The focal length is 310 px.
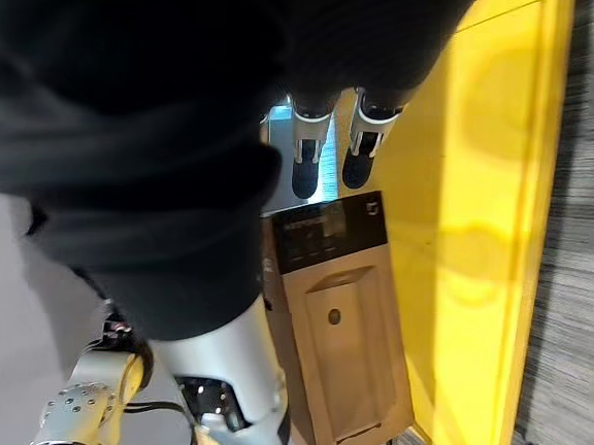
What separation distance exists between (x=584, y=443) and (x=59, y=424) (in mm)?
822

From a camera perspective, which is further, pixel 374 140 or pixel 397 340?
pixel 397 340

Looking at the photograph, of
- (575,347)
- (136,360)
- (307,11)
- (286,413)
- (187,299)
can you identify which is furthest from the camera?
(575,347)

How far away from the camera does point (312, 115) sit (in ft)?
0.43

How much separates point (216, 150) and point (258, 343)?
6.7cm

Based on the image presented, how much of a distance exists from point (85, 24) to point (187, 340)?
7.5 cm

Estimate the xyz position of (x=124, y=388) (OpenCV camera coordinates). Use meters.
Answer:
(-0.183, 0.176, 0.310)

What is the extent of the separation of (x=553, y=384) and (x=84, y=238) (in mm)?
797

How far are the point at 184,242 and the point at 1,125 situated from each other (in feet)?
0.11

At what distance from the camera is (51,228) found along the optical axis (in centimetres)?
6.0

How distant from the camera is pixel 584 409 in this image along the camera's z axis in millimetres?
544

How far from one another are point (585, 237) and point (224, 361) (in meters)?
0.63

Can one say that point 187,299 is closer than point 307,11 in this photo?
No

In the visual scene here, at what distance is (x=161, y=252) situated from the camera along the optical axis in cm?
6.7

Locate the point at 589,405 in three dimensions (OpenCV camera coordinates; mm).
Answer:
(512, 321, 537)

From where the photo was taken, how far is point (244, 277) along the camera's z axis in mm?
84

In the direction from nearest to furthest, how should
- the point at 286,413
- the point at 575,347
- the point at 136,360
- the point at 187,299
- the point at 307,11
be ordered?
the point at 307,11 < the point at 187,299 < the point at 286,413 < the point at 136,360 < the point at 575,347

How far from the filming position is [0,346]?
2.302 feet

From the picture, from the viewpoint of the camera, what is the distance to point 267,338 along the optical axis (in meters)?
0.11

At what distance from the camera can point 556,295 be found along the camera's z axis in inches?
21.87

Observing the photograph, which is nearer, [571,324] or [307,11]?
[307,11]

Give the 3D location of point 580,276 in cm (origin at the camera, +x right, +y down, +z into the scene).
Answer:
(46.2, 8.9, 52.2)

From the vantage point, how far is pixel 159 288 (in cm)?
7.4
